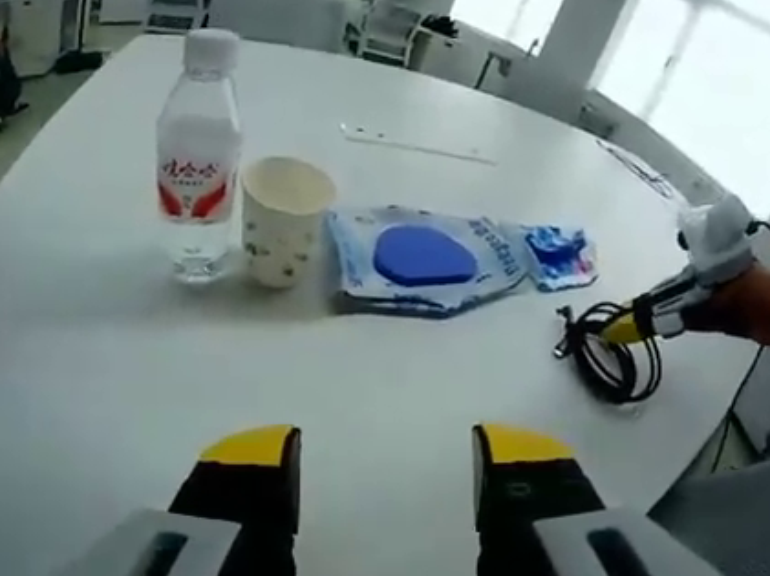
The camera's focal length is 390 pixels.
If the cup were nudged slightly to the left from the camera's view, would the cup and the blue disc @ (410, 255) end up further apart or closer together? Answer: Further apart
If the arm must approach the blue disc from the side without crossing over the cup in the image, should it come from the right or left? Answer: Right
